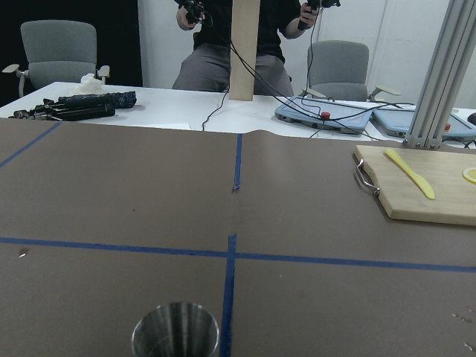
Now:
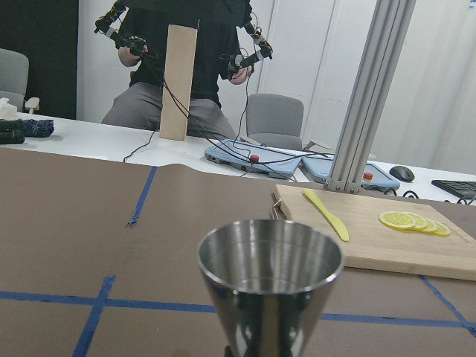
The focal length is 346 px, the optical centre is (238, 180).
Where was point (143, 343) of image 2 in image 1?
[272, 286]
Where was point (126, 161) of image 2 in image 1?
[205, 126]
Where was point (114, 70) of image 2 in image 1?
[173, 30]
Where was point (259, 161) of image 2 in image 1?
[331, 117]
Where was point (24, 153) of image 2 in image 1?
[129, 129]
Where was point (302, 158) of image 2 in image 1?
[373, 111]
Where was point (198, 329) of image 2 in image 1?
[312, 276]
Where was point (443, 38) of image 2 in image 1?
out of view
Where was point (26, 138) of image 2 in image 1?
[116, 110]
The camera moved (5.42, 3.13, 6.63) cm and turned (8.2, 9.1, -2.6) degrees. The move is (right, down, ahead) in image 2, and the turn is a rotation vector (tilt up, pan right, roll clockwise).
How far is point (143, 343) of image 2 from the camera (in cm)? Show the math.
Same point in image 1: (272, 286)
Lens distortion: small
With the camera's turn undone = (272, 286) rotated by (-8.2, -9.1, 2.6) degrees = (211, 343)
Shift in x = 211 − 143 = 68 px
Pixels from centre = 211 − 238 = -27 px
Depth = (focal length × move right − pixels from centre × move ahead) / shift = (346 × 5.42 − (-27) × 6.63) / 68 = (1875.32 − (-179.01)) / 68 = 2054.33 / 68 = 30.2 cm
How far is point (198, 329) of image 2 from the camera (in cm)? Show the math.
Same point in image 1: (312, 276)
Lens distortion: small
With the camera's turn undone = (312, 276) rotated by (-8.2, -9.1, 2.6) degrees = (253, 332)
Shift in x = 253 − 198 = 55 px
Pixels from centre = 253 − 238 = 15 px
Depth = (focal length × move right − pixels from centre × move ahead) / shift = (346 × 5.42 − 15 × 6.63) / 55 = (1875.32 − 99.45) / 55 = 1775.87 / 55 = 32.3 cm
